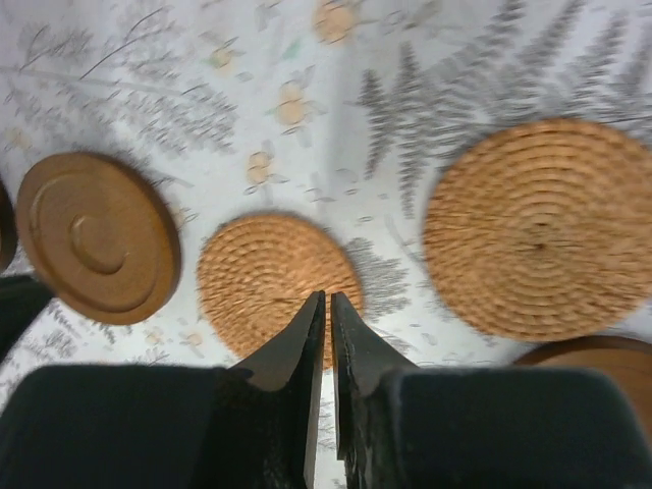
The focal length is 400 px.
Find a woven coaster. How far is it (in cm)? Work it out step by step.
Pixel: (537, 228)
Opposite edges: (537, 122), (537, 340)
Apparent size = 340 - 122 = 218 px
Physical size: about 10.5 cm
Depth = focal length * physical size / apparent size = 400 * 10.5 / 218 = 19.3 cm
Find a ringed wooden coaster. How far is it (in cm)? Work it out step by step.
Pixel: (98, 234)
Opposite edges: (33, 166), (163, 303)
Apparent size = sqrt((163 - 33)^2 + (303 - 166)^2) = 189 px
Physical size: about 10.8 cm
Depth = focal length * physical size / apparent size = 400 * 10.8 / 189 = 22.9 cm
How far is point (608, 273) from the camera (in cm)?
18.0
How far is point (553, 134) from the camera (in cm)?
16.7
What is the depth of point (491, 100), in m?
0.170
